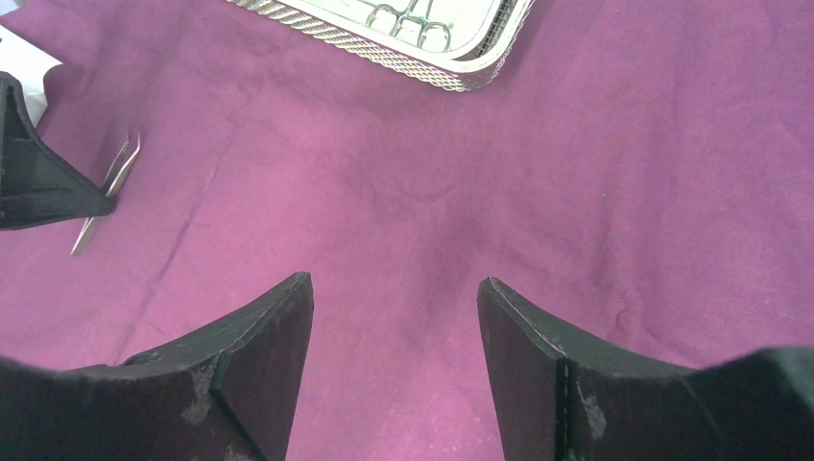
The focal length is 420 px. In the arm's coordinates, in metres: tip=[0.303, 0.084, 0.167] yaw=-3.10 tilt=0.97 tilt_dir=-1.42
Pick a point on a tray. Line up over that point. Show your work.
Tray: at (453, 57)
Where the gripper would land: (428, 279)
Gap right in the picture ≈ 0.021 m
Gap up in the picture ≈ 0.134 m
Picture right, in the arm's axes = (cos(yaw), sin(yaw)) = (cos(-3.10), sin(-3.10)) = (-0.999, -0.042)
Picture up, in the arm's axes = (-sin(yaw), cos(yaw)) = (0.042, -0.999)
Move = gap right · picture right + gap up · picture up = 0.021 · (-0.999, -0.042) + 0.134 · (0.042, -0.999) = (-0.015, -0.135) m
New position = tip + move = (0.303, 0.084) + (-0.015, -0.135) = (0.288, -0.051) m
Distance to move = √((-0.015)² + (-0.135)²) = 0.136 m
Lined up before the move (within 0.02 m)? 0.136 ≥ 0.02, so no
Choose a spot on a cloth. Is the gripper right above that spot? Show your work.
Cloth: at (600, 181)
Where the gripper would land: (428, 279)
Gap right in the picture ≈ 0.118 m
Gap up in the picture ≈ 0.066 m
Picture right, in the arm's axes = (cos(yaw), sin(yaw)) = (cos(-3.10), sin(-3.10)) = (-0.999, -0.042)
Picture up, in the arm's axes = (-sin(yaw), cos(yaw)) = (0.042, -0.999)
Move = gap right · picture right + gap up · picture up = 0.118 · (-0.999, -0.042) + 0.066 · (0.042, -0.999) = (-0.115, -0.071) m
New position = tip + move = (0.303, 0.084) + (-0.115, -0.071) = (0.188, 0.013) m
Distance to move = √((-0.115)² + (-0.071)²) = 0.135 m
Lined up (within 0.02 m)? 0.135 ≥ 0.02, so no
